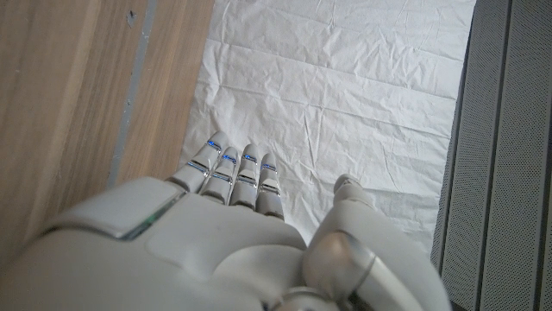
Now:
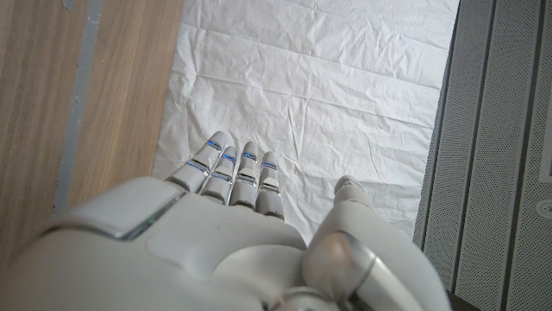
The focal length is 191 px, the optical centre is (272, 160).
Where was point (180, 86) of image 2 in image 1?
[205, 95]
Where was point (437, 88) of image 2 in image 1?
[453, 98]
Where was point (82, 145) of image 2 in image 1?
[128, 143]
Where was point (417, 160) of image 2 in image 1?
[433, 169]
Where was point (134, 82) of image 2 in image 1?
[169, 90]
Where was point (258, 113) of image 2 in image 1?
[275, 121]
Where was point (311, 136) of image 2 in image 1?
[327, 144]
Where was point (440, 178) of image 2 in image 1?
[458, 188]
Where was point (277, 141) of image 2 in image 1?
[293, 148]
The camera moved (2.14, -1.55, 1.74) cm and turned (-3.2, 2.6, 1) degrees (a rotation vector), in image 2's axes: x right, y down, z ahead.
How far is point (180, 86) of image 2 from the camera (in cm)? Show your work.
In image 1: (205, 95)
Lens distortion: small, but non-square pixels can throw off triangulation
Depth by eye ≈ 46.5 cm
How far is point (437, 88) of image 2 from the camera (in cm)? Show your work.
In image 1: (453, 98)
Lens distortion: small, but non-square pixels can throw off triangulation
Depth by eye ≈ 64.7 cm
